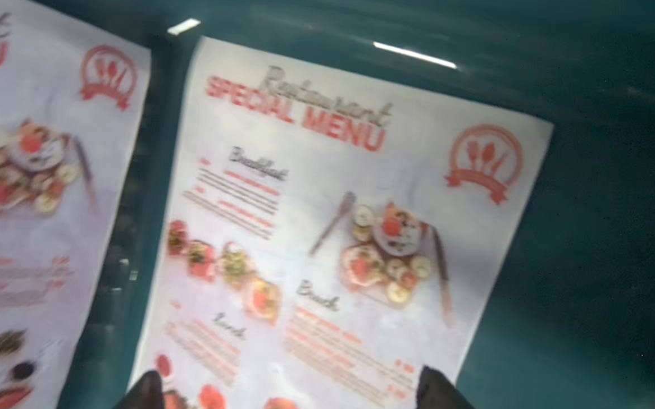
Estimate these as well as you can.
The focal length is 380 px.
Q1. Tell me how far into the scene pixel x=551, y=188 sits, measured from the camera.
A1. 11.9 cm.

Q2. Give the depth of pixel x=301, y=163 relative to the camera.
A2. 14.0 cm.

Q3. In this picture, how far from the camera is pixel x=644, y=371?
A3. 11.8 cm.

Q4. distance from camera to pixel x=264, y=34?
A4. 13.9 cm.

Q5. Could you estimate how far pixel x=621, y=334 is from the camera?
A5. 11.8 cm.

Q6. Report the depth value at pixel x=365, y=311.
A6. 14.1 cm.

